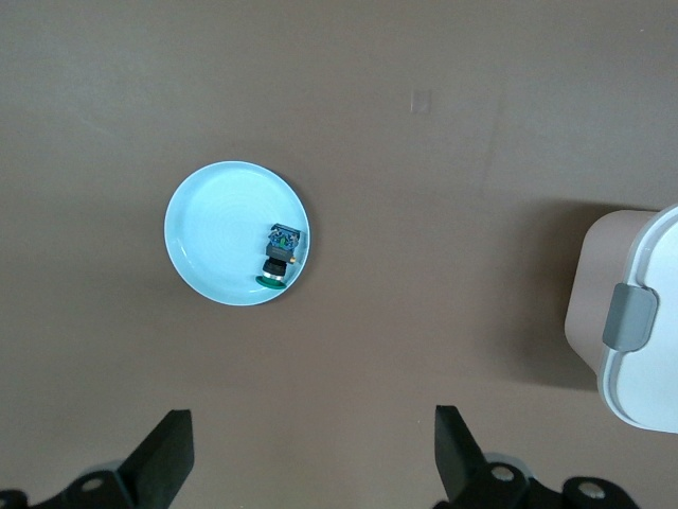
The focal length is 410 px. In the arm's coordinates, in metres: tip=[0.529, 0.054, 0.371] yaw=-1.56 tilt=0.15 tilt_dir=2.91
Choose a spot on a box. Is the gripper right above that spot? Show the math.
Box: pixel (640, 318)
Going straight down, the gripper lands at: (343, 241)
Offset right in the image ~ 0.280 m
Offset up in the image ~ -0.051 m
Image right, in the arm's axes = (cos(yaw), sin(yaw)) = (cos(-1.56), sin(-1.56)) = (0.011, -1.000)
Image up, in the arm's axes = (-sin(yaw), cos(yaw)) = (1.000, 0.011)
Move = offset right * image right + offset up * image up = 0.280 * (0.011, -1.000) + (-0.051) * (1.000, 0.011) = (-0.048, -0.281) m
Goal = tip + move = (0.529, 0.054) + (-0.048, -0.281) = (0.481, -0.227) m
Length of the move = sqrt((-0.048)**2 + (-0.281)**2) = 0.285 m
Lined up (within 0.02 m)? 0.285 >= 0.02, so no
